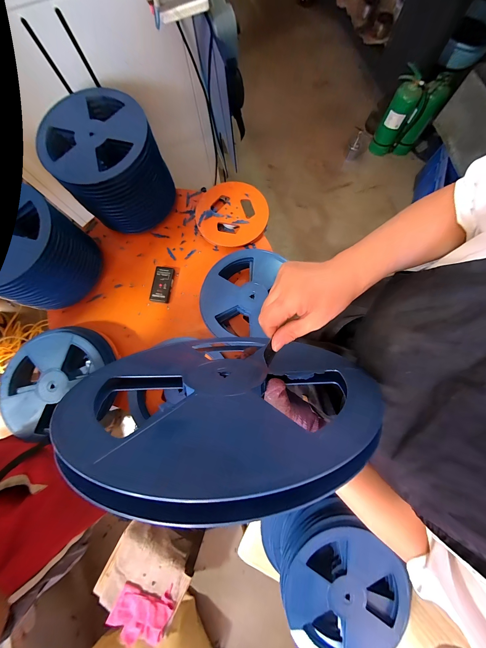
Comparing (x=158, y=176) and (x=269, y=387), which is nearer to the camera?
(x=269, y=387)

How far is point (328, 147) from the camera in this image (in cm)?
149.3

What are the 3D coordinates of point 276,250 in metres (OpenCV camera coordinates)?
(0.198, -0.432, 1.399)

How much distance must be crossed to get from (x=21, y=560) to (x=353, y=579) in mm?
755

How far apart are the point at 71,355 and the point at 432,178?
1.763 meters

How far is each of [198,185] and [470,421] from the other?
1.365 metres

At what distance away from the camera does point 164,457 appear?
0.161 meters

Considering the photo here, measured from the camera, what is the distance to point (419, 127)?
4.071 feet

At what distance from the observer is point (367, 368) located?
279 mm

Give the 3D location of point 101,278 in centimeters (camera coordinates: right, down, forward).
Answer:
(-52.8, -16.9, 88.1)

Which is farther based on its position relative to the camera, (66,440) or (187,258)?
(187,258)

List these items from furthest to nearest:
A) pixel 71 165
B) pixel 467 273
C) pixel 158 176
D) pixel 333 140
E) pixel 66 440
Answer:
pixel 333 140
pixel 158 176
pixel 71 165
pixel 467 273
pixel 66 440

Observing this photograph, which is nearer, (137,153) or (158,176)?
(137,153)

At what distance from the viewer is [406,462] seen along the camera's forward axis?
8.43 inches

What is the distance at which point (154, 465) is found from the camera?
15.3 cm

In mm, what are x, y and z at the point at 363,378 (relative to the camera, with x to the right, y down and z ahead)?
(136, 61, 266)

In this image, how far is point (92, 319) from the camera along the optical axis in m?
0.848

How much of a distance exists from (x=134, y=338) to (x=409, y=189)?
1663 mm

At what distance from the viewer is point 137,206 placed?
0.795m

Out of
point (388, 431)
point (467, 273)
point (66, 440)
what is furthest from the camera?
point (388, 431)

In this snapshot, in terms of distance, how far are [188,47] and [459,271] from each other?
1012 millimetres

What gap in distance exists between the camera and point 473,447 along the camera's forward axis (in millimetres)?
174

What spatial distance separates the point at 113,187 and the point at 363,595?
4.282ft
